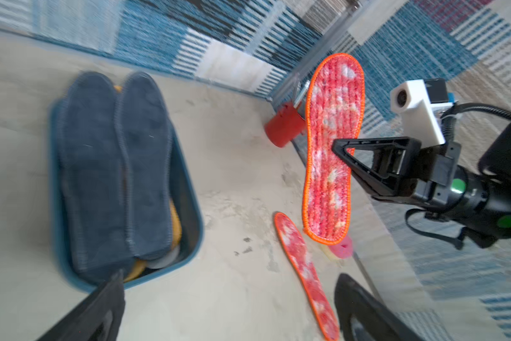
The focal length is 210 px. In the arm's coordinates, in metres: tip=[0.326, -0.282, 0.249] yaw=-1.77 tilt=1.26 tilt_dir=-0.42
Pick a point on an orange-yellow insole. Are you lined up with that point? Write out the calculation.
Orange-yellow insole: at (176, 223)
Spot straight below the gripper: (113, 330)
Gap right in the picture ≈ 0.040 m
Gap up in the picture ≈ 0.118 m
Picture right, in the arm's axes = (cos(yaw), sin(yaw)) = (cos(-1.77), sin(-1.77)) = (-0.198, -0.980)
Picture up, in the arm's axes = (-sin(yaw), cos(yaw)) = (0.980, -0.198)
Move = gap right · picture right + gap up · picture up = 0.040 · (-0.198, -0.980) + 0.118 · (0.980, -0.198) = (0.108, -0.063) m
Goal = tip + move = (0.326, -0.282) + (0.108, -0.063) = (0.434, -0.345) m
Distance to move = √(0.108² + (-0.063)²) = 0.125 m
Lined up (within 0.02 m)? 0.125 ≥ 0.02, so no
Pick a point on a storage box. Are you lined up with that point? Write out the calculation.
Storage box: at (192, 214)
Spot straight below the gripper: (113, 330)
Gap right in the picture ≈ 0.054 m
Gap up in the picture ≈ 0.128 m
Picture right, in the arm's axes = (cos(yaw), sin(yaw)) = (cos(-1.77), sin(-1.77)) = (-0.198, -0.980)
Picture up, in the arm's axes = (-sin(yaw), cos(yaw)) = (0.980, -0.198)
Move = gap right · picture right + gap up · picture up = 0.054 · (-0.198, -0.980) + 0.128 · (0.980, -0.198) = (0.115, -0.078) m
Goal = tip + move = (0.326, -0.282) + (0.115, -0.078) = (0.441, -0.360) m
Distance to move = √(0.115² + (-0.078)²) = 0.139 m
Lined up (within 0.02 m)? 0.139 ≥ 0.02, so no
